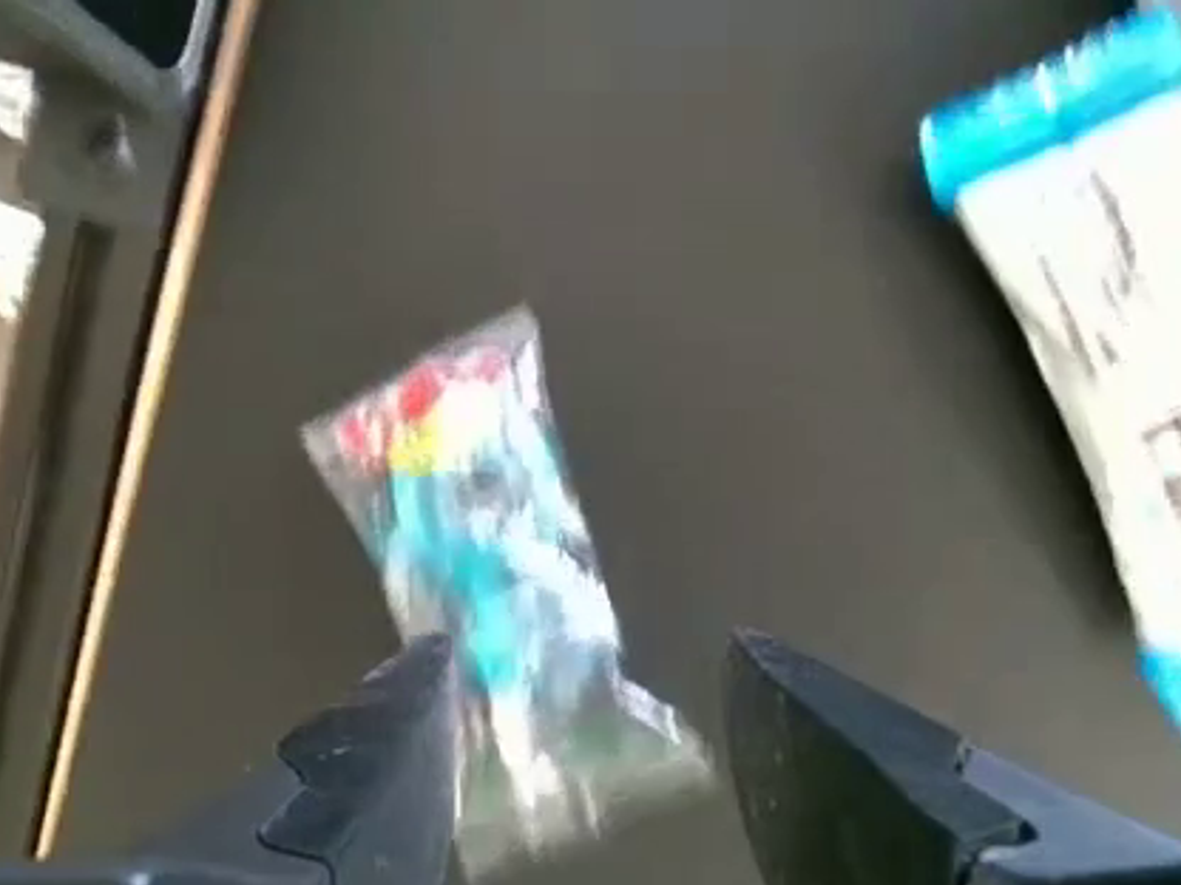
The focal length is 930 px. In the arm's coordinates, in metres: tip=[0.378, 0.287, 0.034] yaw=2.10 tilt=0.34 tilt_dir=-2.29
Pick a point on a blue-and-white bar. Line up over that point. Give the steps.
Blue-and-white bar: at (1168, 426)
Going straight down, the gripper lands at: (610, 625)
Error right in the picture ~ 0.077 m
Error up in the picture ~ 0.029 m
Picture right, in the arm's axes = (cos(yaw), sin(yaw)) = (cos(2.10), sin(2.10)) = (-0.505, 0.863)
Picture up, in the arm's axes = (-sin(yaw), cos(yaw)) = (-0.863, -0.505)
Move = error right * picture right + error up * picture up = 0.077 * (-0.505, 0.863) + 0.029 * (-0.863, -0.505) = (-0.064, 0.052) m
Goal = tip + move = (0.378, 0.287) + (-0.064, 0.052) = (0.314, 0.339) m
Distance to move = sqrt((-0.064)**2 + 0.052**2) = 0.082 m
Lined up already (within 0.02 m)? 0.082 >= 0.02, so no
